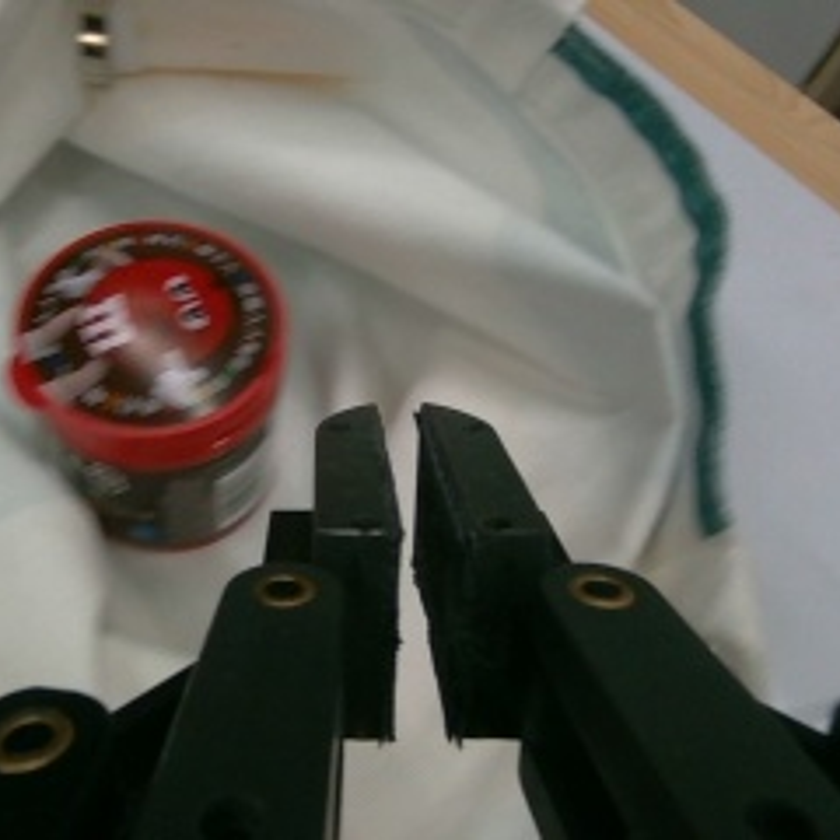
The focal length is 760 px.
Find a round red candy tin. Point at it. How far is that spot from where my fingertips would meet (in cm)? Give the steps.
Where the fingertips would meet: pixel (394, 478), depth ≈ 11.2 cm
Round red candy tin: pixel (148, 362), depth ≈ 17.2 cm
Ahead = object depth - fingertip depth = 17.2 - 11.2 = 6.0 cm
Right of the fingertips ≈ -5.1 cm
Down from the fingertips ≈ -2.2 cm
Total distance = sqrt(ahead^2 + right^2 + down^2) = sqrt(6.0^2 + (-5.1)^2 + (-2.2)^2) = 8.2 cm
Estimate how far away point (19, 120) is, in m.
0.25
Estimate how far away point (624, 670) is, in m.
0.06
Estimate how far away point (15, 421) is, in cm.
22.7
